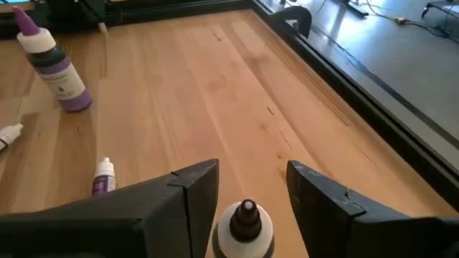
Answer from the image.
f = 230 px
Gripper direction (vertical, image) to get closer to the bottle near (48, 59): up.
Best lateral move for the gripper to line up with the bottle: left.
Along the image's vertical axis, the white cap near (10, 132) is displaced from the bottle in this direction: down.
